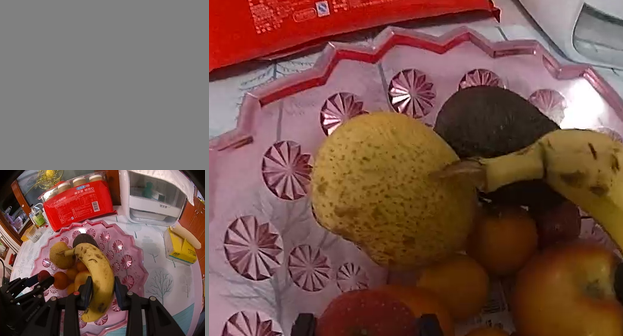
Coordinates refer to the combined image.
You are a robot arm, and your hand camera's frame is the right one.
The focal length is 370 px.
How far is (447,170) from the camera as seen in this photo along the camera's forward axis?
5.45 inches

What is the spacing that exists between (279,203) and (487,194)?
0.10 metres

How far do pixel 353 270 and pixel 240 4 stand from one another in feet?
0.67

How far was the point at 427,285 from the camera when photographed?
15.4 cm

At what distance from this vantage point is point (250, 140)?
15.6cm

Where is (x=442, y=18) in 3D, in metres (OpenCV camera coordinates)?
(0.029, -0.148, 0.341)

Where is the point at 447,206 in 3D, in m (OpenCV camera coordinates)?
(0.012, 0.014, 0.138)

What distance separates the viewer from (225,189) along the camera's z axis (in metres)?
0.14

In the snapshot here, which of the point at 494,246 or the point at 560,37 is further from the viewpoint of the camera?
the point at 560,37

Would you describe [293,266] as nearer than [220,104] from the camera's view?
Yes

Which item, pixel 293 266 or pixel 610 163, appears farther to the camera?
pixel 293 266

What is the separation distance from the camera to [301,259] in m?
0.16

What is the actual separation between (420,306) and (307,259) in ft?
0.20

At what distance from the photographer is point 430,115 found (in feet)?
0.71

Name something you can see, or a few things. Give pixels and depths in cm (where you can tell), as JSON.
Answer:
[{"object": "big orange-red apple", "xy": [566, 313], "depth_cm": 13.0}, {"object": "yellow pear", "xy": [393, 187], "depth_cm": 13.1}, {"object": "dark avocado", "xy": [494, 122], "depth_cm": 16.7}, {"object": "pink glass fruit dish", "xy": [221, 211]}]

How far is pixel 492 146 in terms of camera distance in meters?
0.17

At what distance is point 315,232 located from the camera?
172mm

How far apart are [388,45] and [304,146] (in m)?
0.07
